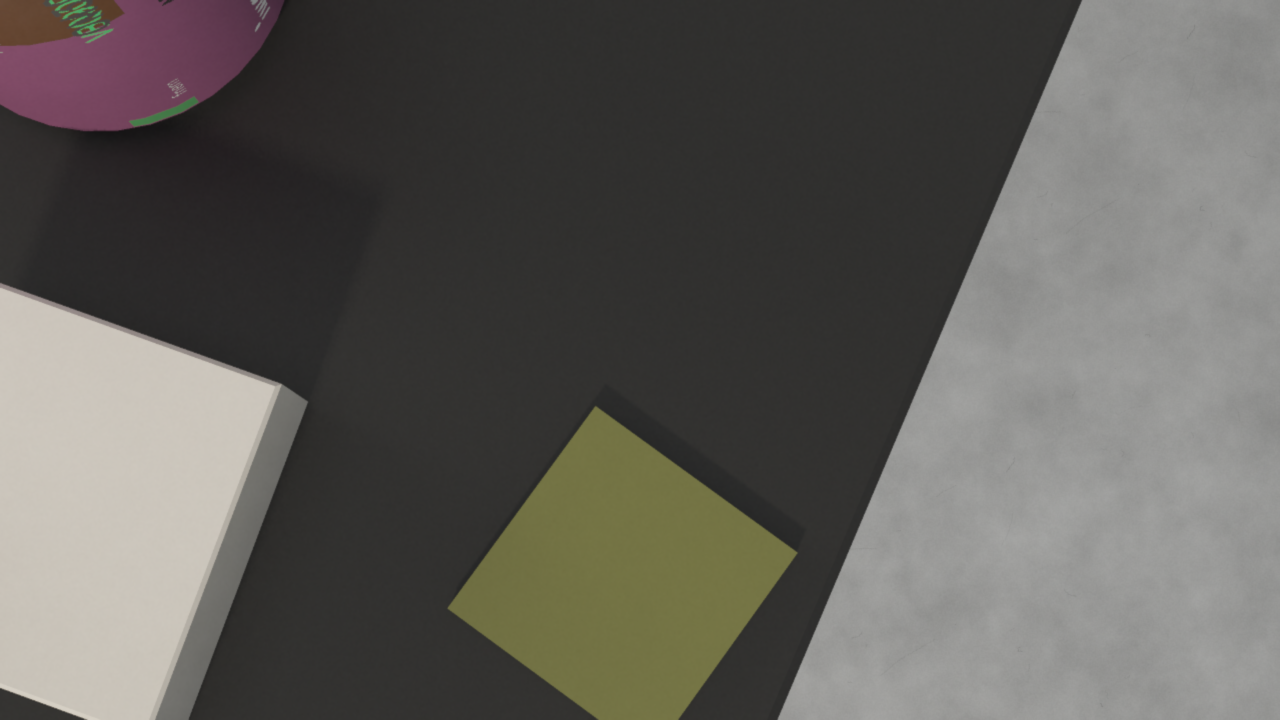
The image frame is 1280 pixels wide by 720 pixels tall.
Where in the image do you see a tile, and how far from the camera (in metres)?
(622, 577), 0.427 metres

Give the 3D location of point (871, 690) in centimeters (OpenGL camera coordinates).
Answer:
(13.5, -19.2, -132.5)

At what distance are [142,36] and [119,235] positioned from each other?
0.06m

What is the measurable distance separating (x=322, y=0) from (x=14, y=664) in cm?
14.0

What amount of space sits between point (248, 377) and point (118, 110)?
0.193ft

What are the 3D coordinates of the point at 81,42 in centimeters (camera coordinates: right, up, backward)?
(-9.1, 5.2, -37.3)

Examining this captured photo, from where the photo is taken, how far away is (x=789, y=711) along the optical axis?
1.32m

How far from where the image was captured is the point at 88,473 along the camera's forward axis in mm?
398

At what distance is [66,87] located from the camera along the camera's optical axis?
397 millimetres

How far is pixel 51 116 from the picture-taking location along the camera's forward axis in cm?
42.3

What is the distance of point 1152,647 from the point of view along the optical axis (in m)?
1.33

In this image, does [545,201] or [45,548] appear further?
[545,201]

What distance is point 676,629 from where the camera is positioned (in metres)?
0.42

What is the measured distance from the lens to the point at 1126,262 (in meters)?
1.35

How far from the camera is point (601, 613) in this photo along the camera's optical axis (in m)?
0.43

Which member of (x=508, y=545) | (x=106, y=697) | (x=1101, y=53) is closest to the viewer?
(x=106, y=697)

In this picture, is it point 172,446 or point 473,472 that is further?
point 473,472

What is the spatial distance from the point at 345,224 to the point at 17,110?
6.4 centimetres
